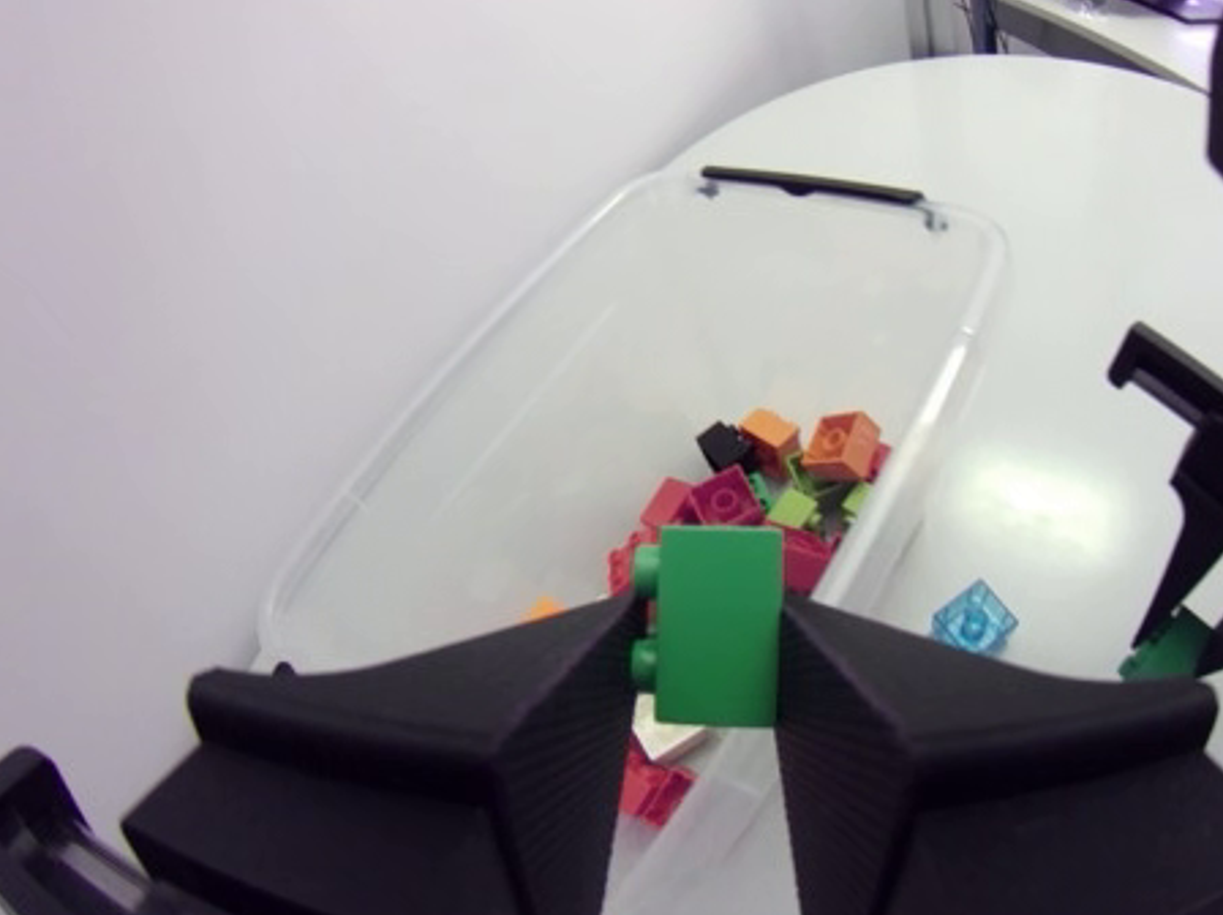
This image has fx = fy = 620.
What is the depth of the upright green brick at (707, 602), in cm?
10.3
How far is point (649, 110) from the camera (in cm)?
64.1
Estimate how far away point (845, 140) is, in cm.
60.3
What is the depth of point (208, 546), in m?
0.36
